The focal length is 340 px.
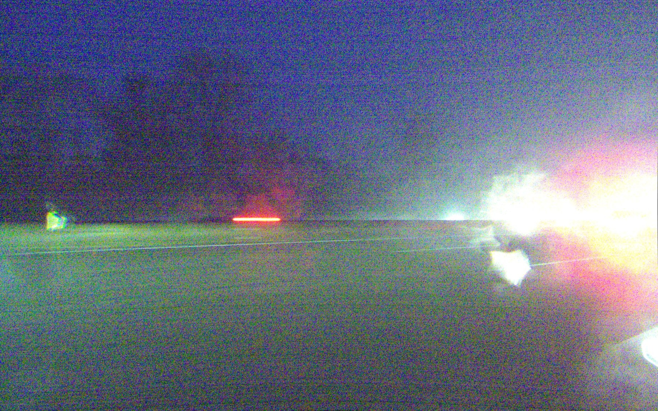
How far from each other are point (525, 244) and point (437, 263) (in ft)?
23.4

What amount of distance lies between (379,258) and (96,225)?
9.60 meters

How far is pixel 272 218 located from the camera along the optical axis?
17730mm

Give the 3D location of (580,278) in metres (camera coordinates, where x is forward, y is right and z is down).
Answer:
(7.45, 5.49, 1.49)

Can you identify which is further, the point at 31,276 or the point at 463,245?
the point at 463,245

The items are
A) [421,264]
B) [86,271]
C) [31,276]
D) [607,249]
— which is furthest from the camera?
[607,249]

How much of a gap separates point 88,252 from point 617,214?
22031 millimetres

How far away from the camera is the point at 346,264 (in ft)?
28.0

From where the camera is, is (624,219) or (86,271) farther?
(624,219)

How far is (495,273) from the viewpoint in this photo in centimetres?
771

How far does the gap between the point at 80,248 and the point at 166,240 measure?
2.55m

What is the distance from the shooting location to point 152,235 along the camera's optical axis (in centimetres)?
1225

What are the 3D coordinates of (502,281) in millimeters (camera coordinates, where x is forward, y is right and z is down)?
(7002, 3543, 1457)

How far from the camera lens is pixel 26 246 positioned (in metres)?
10.4

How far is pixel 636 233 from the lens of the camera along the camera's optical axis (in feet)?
52.1

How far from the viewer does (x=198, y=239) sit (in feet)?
42.5

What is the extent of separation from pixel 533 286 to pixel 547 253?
579cm

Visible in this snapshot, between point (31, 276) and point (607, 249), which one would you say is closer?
point (31, 276)

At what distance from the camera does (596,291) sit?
20.7 feet

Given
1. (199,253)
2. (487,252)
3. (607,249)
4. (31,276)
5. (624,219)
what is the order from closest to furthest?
1. (31,276)
2. (199,253)
3. (487,252)
4. (607,249)
5. (624,219)

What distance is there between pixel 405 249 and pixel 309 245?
341 centimetres

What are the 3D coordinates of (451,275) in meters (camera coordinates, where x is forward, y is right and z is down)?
(7.44, 2.64, 1.43)

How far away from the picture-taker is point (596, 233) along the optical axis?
17016 mm
